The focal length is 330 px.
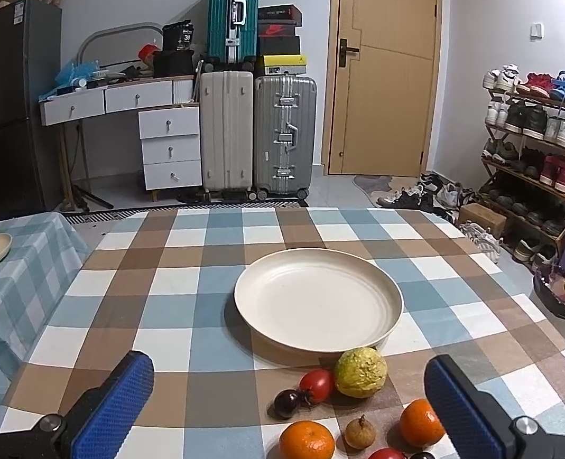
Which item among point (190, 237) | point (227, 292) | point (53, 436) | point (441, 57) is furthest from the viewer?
point (441, 57)

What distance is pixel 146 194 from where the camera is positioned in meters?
2.010

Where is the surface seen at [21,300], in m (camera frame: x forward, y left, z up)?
(0.564, 0.609, -0.148)

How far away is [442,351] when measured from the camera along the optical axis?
1.041 ft

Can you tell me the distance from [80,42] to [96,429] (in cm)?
256.0

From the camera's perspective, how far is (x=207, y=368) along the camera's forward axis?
11.61 inches

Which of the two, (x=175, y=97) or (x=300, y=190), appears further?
(x=300, y=190)

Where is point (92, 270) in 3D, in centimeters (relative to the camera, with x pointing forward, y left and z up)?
(44.2, 29.6, -5.7)

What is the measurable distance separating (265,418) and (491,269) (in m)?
0.459

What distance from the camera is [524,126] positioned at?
1.267 m

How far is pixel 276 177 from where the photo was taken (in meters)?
1.922

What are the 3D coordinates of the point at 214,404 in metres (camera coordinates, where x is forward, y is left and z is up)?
(0.256, 0.062, -0.155)

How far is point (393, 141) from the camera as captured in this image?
252.9cm

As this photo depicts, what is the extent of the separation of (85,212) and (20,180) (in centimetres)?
53.0

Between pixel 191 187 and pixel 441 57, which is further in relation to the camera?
pixel 441 57

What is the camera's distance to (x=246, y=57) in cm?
167.7

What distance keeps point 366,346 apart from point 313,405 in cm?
7.7

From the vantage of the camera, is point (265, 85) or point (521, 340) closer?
point (521, 340)

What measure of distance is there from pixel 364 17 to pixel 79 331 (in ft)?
8.449

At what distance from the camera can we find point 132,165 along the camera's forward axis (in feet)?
7.158

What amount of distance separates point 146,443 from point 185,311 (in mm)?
179

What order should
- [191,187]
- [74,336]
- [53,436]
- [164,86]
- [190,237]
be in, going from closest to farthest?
[53,436], [74,336], [190,237], [164,86], [191,187]

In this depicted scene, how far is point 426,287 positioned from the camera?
1.419 ft
